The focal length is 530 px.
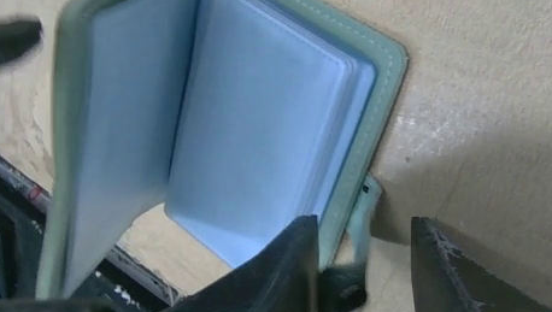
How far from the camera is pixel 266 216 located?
182 millimetres

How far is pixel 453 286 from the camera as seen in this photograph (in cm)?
8.7

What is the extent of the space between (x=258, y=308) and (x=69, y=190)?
3.85 inches

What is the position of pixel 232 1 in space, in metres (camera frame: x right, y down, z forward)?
(-0.013, -0.049, 0.170)

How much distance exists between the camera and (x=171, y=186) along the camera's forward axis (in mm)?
216

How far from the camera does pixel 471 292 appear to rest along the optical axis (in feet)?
0.277

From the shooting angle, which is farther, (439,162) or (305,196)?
(305,196)

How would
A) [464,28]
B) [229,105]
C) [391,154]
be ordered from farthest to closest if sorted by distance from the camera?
1. [229,105]
2. [391,154]
3. [464,28]

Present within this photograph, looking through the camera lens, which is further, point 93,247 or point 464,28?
point 93,247

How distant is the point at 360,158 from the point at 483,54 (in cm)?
4.8

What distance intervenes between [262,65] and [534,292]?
0.104 metres

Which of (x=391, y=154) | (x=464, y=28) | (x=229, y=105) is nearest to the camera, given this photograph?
(x=464, y=28)

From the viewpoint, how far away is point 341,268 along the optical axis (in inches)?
6.46

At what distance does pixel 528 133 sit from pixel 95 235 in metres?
0.139

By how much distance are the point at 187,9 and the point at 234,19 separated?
1.6cm

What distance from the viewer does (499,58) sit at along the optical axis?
0.404ft

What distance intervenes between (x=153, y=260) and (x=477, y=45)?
0.192m

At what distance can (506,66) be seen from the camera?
0.402 feet

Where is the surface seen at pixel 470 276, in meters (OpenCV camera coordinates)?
(0.035, 0.022, 0.092)

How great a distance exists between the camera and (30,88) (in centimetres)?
30.8

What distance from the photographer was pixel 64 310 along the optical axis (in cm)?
3.7

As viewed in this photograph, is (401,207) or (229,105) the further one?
(229,105)

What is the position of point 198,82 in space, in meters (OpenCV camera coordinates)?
(-0.026, -0.026, 0.190)
